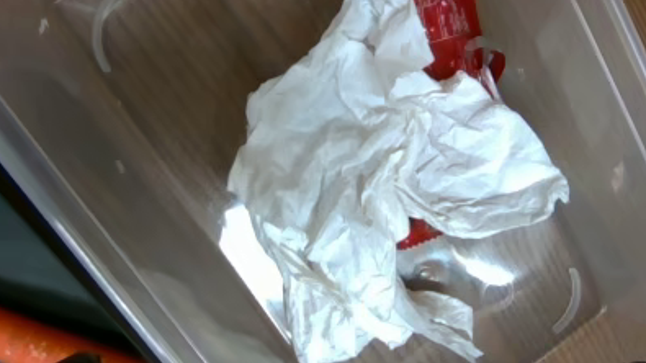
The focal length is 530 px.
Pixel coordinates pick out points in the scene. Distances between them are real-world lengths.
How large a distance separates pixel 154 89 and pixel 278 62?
0.190 ft

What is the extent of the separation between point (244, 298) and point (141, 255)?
5.3cm

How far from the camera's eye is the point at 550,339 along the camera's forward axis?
0.963 feet

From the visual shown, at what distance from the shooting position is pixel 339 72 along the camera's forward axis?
21.0cm

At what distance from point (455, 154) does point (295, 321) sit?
11.1 centimetres

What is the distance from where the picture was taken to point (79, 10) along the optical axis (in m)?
0.242

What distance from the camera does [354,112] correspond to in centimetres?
21.9

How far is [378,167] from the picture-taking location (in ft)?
0.728

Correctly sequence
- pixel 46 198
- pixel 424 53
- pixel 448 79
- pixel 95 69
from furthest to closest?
pixel 95 69 → pixel 448 79 → pixel 424 53 → pixel 46 198

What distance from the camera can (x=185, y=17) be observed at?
0.811ft

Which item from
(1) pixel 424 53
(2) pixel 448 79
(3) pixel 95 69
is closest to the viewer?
(1) pixel 424 53

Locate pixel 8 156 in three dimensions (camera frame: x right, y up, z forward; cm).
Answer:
(-9.2, 0.7, 16.3)

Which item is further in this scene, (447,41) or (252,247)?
(252,247)

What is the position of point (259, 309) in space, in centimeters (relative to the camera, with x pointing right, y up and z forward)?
(-3.2, -6.5, 27.2)

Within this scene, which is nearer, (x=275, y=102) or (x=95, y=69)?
(x=275, y=102)

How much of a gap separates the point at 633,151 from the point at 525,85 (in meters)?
0.084

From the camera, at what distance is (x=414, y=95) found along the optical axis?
0.218 meters

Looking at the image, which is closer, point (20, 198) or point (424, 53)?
point (424, 53)

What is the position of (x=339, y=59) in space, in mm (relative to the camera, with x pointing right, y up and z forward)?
(7, 47, 209)

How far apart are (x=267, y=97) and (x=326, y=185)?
0.044 meters

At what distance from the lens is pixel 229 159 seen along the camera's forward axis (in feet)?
0.848

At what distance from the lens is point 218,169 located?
0.848ft

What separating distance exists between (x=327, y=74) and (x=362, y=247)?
0.073 metres
